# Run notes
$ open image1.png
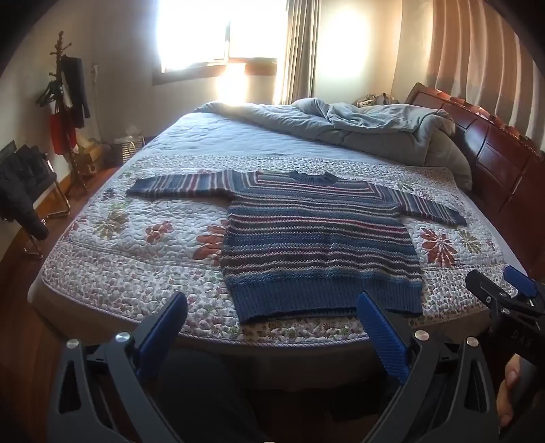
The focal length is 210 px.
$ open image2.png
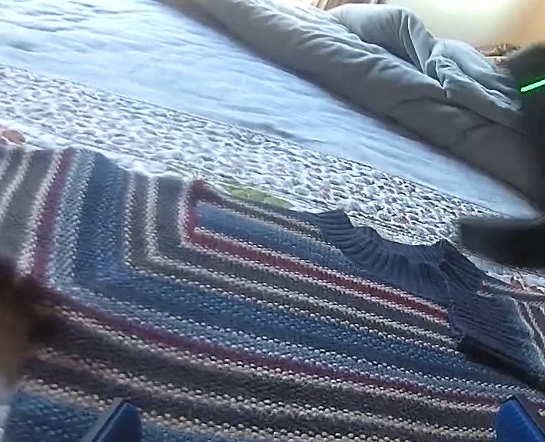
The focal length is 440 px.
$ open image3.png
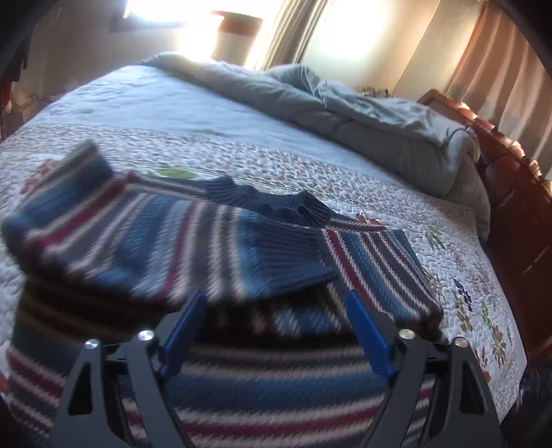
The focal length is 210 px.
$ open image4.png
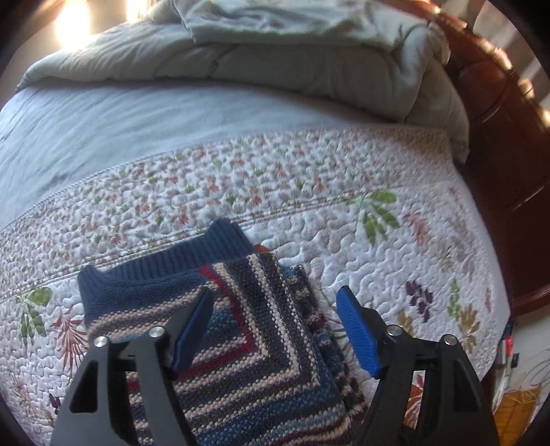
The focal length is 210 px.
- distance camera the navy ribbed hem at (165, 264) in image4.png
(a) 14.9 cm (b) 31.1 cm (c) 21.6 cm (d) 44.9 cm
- c
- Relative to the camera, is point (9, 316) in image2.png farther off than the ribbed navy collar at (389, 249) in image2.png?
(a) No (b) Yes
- a
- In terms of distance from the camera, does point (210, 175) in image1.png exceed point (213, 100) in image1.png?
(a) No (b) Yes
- a
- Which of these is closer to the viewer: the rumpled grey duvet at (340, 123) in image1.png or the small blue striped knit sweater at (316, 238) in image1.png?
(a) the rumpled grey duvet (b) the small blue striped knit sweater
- b
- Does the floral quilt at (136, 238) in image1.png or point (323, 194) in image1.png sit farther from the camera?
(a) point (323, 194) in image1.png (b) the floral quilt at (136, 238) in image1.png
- a
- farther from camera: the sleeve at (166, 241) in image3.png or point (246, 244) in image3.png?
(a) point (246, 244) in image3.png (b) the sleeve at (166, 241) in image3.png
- a
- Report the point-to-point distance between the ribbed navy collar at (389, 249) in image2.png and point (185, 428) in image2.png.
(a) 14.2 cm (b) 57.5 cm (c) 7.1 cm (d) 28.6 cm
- d
